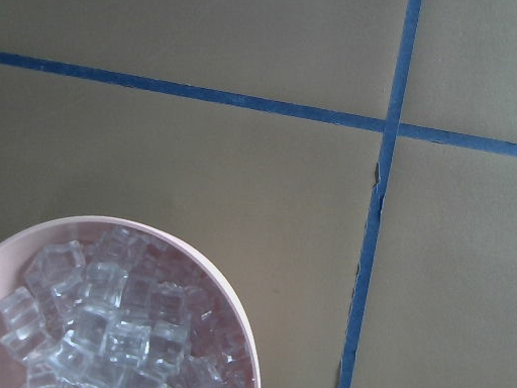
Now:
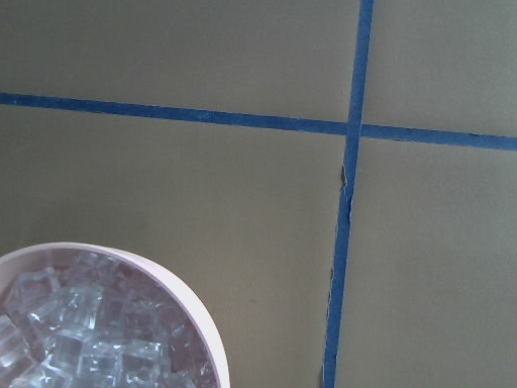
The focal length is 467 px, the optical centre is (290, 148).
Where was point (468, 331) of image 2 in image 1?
[488, 337]
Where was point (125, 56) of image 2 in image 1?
[163, 31]
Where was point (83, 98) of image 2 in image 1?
[115, 70]
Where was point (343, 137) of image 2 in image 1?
[380, 134]
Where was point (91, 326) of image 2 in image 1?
[117, 304]
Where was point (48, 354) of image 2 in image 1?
[67, 329]
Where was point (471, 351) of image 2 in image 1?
[490, 356]
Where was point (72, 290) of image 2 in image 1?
[99, 266]
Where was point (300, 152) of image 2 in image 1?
[335, 145]
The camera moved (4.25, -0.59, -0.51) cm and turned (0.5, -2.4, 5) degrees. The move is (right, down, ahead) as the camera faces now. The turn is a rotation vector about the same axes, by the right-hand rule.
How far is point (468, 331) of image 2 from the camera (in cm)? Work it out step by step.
Match in image 1: (488, 337)
Lens distortion: small
Without the rotation = (488, 337) rotated by (-0.5, 2.4, -5) degrees = (529, 326)
Shift in x = 529 - 468 = 61 px
Pixels from centre = 529 - 290 = 239 px
Depth = (focal length × move right - pixels from centre × move ahead) / shift = (467 × 4.25 - 239 × (-0.51)) / 61 = (1984.75 - (-121.89)) / 61 = 2106.64 / 61 = 34.5 cm
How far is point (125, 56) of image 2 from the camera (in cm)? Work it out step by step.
Match in image 1: (163, 31)
Lens distortion: small
Without the rotation = (163, 31) rotated by (-0.5, 2.4, -5) degrees = (175, 47)
Shift in x = 175 - 125 = 50 px
Pixels from centre = 175 - 290 = -115 px
Depth = (focal length × move right - pixels from centre × move ahead) / shift = (467 × 4.25 - (-115) × (-0.51)) / 50 = (1984.75 - 58.65) / 50 = 1926.1 / 50 = 38.5 cm
